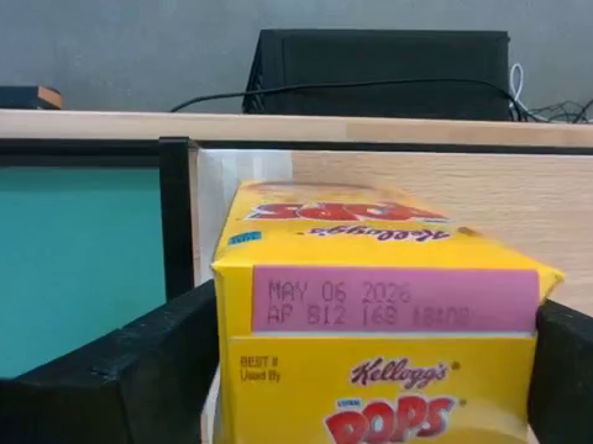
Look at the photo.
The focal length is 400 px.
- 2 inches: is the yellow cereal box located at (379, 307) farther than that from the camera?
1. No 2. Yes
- 2.
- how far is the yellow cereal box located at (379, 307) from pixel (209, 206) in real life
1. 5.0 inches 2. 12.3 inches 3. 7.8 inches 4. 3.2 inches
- 1.
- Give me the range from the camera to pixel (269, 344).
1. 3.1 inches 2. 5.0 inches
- 1.
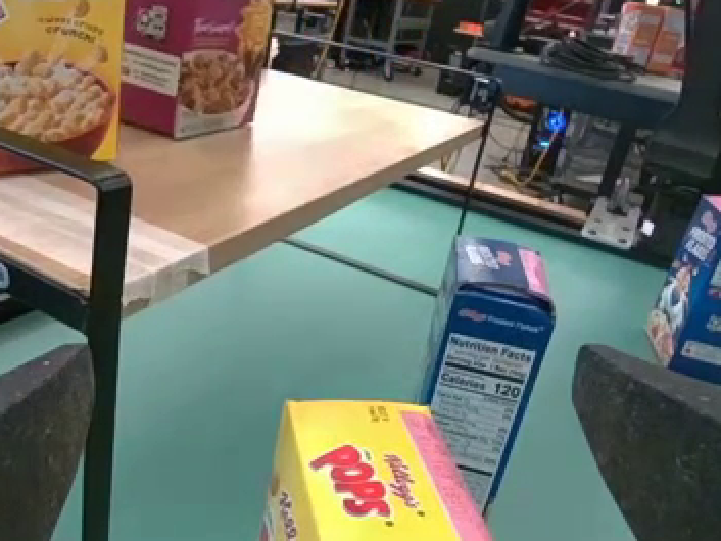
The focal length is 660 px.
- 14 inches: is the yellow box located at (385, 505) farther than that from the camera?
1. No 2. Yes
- 1.
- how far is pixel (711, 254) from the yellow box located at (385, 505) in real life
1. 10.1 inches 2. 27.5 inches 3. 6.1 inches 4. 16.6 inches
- 4.
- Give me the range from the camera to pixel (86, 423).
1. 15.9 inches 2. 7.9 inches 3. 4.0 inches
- 3.
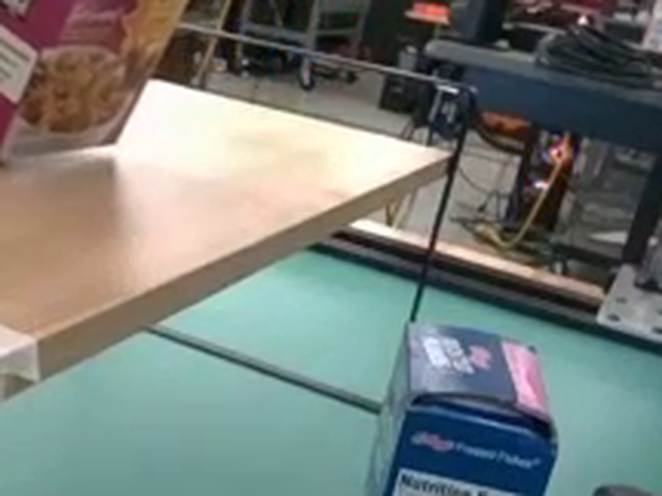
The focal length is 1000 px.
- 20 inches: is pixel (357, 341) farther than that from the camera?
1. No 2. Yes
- 2.
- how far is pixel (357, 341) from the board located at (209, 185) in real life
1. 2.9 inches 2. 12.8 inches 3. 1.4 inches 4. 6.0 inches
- 2.
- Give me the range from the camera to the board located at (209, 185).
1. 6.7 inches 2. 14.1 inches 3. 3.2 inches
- 2.
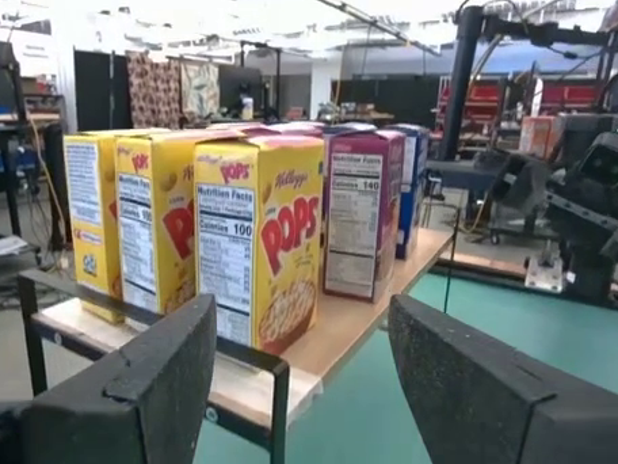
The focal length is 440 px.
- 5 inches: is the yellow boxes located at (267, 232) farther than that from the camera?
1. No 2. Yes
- 2.
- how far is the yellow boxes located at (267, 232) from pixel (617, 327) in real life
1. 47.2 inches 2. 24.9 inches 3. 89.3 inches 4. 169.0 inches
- 2.
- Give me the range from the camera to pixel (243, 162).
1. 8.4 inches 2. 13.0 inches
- 1.
